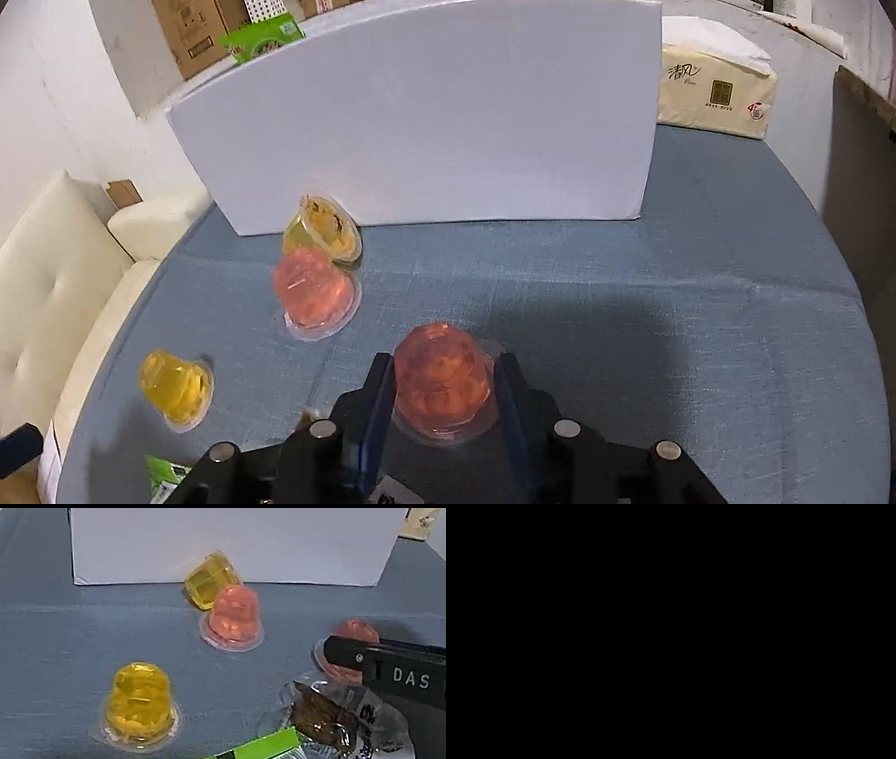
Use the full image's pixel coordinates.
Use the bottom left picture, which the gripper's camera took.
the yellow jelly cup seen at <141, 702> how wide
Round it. 4 cm.
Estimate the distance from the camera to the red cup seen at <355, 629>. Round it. 25 cm.
